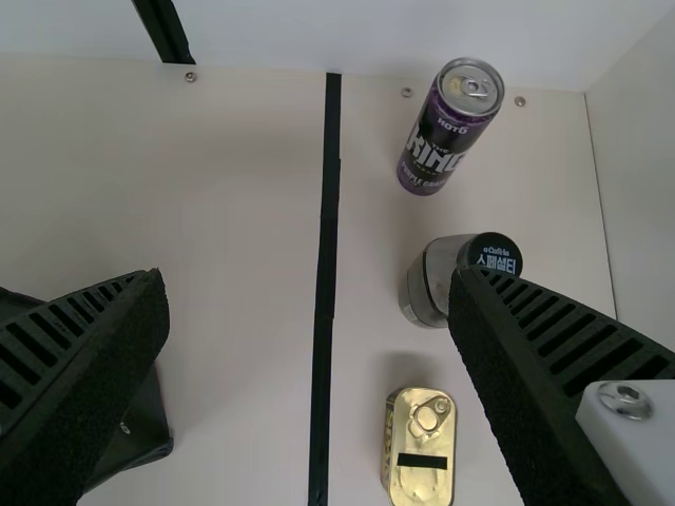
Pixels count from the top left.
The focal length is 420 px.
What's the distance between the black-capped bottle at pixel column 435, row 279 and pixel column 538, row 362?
0.24 m.
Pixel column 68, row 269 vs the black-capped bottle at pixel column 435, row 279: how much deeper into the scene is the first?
0.10 m.
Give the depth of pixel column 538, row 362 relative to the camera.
0.08 m.
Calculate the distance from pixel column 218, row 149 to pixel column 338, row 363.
0.27 m.
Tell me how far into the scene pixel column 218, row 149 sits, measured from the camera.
0.46 m.
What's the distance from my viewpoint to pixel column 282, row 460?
0.38 m.
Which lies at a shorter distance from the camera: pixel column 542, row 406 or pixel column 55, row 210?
Pixel column 542, row 406.
